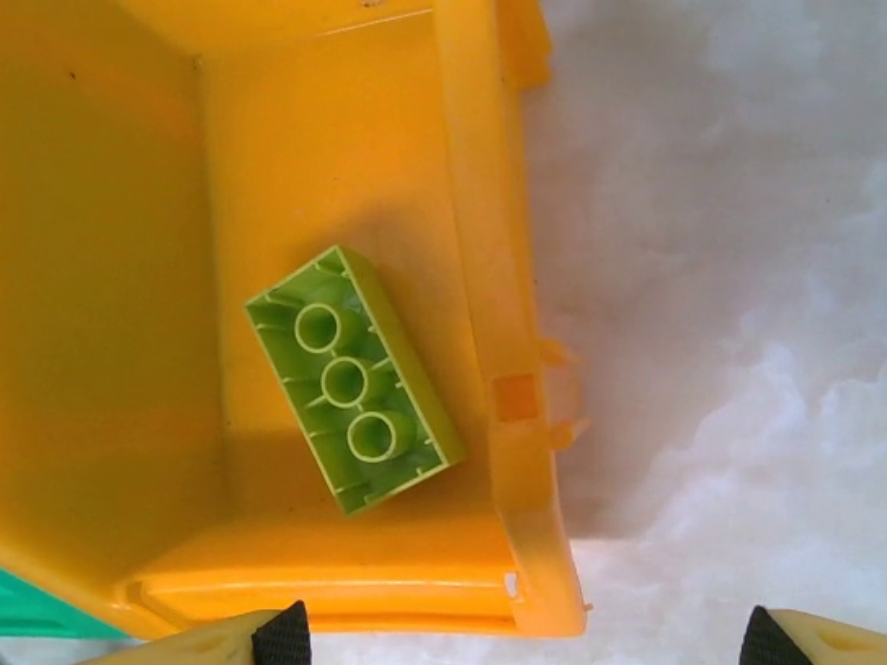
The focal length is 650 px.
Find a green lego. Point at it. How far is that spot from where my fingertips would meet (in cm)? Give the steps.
Where the fingertips would meet: pixel (524, 641), depth: about 9.3 cm
Green lego: pixel (376, 423), depth: about 16.9 cm
Ahead = object depth - fingertip depth = 16.9 - 9.3 = 7.6 cm
Right of the fingertips: about -3.8 cm
Down from the fingertips: about -2.9 cm
Distance = sqrt(ahead^2 + right^2 + down^2) = sqrt(7.6^2 + (-3.8)^2 + (-2.9)^2) = 9.0 cm
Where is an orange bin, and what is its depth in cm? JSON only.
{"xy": [190, 146], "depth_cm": 19.5}
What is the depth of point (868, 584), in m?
0.163
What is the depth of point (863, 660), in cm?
7.2
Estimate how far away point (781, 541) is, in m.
0.167
